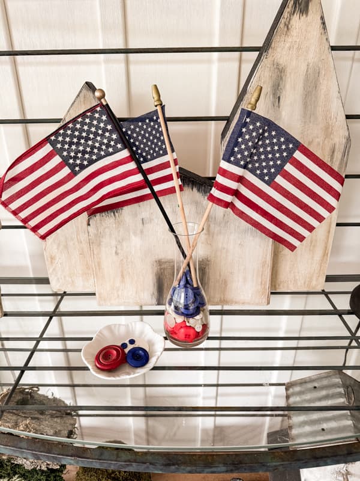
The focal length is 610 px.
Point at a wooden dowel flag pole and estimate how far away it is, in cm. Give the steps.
Position in the image: (174, 173)
Opposite edges: (154, 85), (195, 285)
Size in pixels = sqrt((195 - 154)^2 + (285 - 85)^2) = 204 px
True size ≈ 21.2 cm
Distance from the camera = focal length * true size / size in pixels = 610 * 21.2 / 204 = 63.4 cm
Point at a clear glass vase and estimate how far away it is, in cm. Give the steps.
Position in the image: (186, 297)
Opposite edges: (186, 346), (188, 222)
Size in pixels = sqrt((188 - 186)^2 + (346 - 222)^2) = 124 px
True size ≈ 14.4 cm
Distance from the camera = focal length * true size / size in pixels = 610 * 14.4 / 124 = 70.8 cm
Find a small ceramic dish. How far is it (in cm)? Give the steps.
Position in the image: (119, 338)
Opposite edges: (82, 358), (164, 339)
Size in pixels = sqrt((164 - 82)^2 + (358 - 339)^2) = 84 px
True size ≈ 10.1 cm
Distance from the camera = focal length * true size / size in pixels = 610 * 10.1 / 84 = 73.3 cm
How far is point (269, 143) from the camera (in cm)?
64.5
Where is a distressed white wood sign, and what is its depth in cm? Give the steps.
Position in the image: (153, 252)
Opposite edges: (92, 247), (264, 258)
Size in pixels = sqrt((264 - 92)^2 + (258 - 247)^2) = 172 px
True size ≈ 21.3 cm
Distance from the camera = focal length * true size / size in pixels = 610 * 21.3 / 172 = 75.5 cm
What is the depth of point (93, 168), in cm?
66.8
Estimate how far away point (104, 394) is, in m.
0.68
